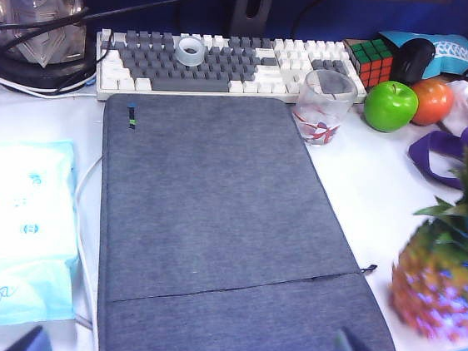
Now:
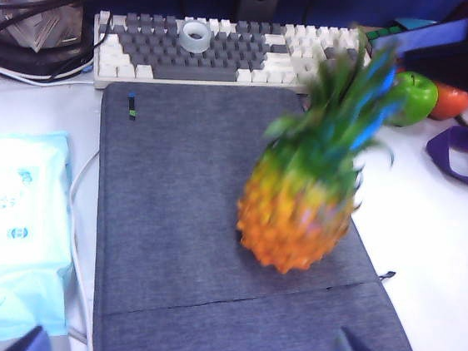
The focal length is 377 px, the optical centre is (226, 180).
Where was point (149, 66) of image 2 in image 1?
[147, 79]
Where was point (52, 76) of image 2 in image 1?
[57, 89]
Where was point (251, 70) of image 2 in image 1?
[243, 81]
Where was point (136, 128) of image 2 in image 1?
[137, 136]
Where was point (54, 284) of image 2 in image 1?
[62, 273]
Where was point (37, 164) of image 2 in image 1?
[45, 168]
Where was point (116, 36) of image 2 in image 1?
[116, 51]
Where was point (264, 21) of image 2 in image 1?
[254, 36]
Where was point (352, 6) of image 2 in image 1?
[338, 21]
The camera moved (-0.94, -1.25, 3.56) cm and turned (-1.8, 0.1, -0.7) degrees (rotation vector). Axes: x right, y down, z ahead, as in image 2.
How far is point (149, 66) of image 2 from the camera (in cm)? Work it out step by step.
Match in image 1: (147, 79)
Lens distortion: small
Without the rotation = (147, 79) rotated by (1.8, -0.1, 0.7) degrees = (147, 65)
Disparity in x = 147 - 149 = -2 px, too small to triangulate
Depth by eye ~ 52.0 cm
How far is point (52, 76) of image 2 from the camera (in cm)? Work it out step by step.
Match in image 1: (57, 89)
Lens distortion: small
Without the rotation = (57, 89) rotated by (1.8, -0.1, 0.7) degrees = (56, 74)
Disparity in x = 56 - 52 = 4 px, too small to triangulate
Depth by eye ~ 50.7 cm
